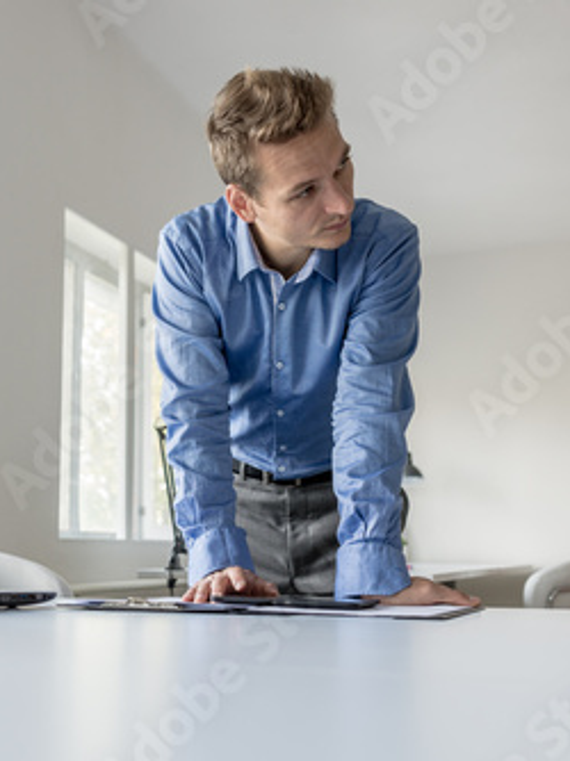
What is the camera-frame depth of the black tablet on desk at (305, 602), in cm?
100.4
